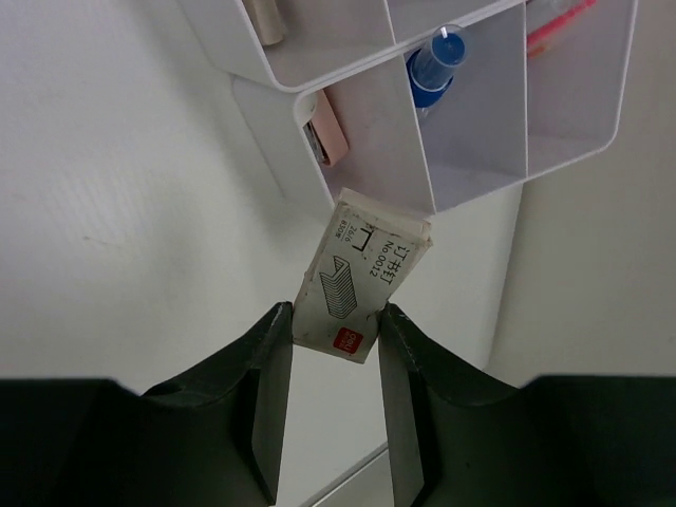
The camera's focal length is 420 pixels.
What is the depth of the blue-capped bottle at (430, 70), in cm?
17.6
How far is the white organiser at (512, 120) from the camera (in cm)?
22.2
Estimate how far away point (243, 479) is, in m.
0.073
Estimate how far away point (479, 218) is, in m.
0.425
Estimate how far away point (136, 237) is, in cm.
23.2
